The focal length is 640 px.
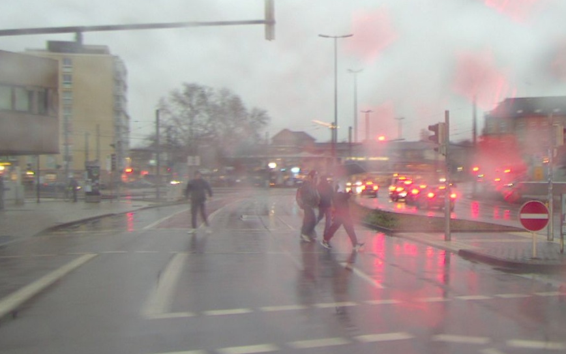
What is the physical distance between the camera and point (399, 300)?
12890 millimetres

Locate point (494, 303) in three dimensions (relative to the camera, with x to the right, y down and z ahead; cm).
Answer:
(421, 241, 1253)

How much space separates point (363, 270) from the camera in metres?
70.2

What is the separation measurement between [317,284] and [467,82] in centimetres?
822

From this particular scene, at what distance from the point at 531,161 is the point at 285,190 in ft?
110

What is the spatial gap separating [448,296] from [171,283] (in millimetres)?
6137

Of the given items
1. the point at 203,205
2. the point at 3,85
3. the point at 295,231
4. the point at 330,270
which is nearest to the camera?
the point at 330,270

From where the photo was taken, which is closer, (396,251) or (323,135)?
(396,251)

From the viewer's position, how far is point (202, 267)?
62.9 feet

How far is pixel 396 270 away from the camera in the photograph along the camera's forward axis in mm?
13073

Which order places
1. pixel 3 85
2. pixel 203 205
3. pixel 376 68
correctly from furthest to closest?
1. pixel 376 68
2. pixel 3 85
3. pixel 203 205

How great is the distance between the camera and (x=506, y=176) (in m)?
12.7

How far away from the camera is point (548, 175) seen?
12.5m

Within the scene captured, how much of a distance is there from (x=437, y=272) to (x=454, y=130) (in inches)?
110

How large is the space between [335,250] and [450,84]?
4.70 m

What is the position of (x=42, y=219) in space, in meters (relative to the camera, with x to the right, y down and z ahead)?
(-8.44, 1.44, 23.06)

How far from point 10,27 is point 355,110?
184 ft

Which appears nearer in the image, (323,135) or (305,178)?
(305,178)

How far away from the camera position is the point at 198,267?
19.2 m

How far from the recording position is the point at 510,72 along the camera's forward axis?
44.6 feet

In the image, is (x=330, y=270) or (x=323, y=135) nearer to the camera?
(x=330, y=270)

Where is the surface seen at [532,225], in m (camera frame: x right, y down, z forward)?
(4.96, 0.91, 12.52)

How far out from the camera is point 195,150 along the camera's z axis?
52676 millimetres
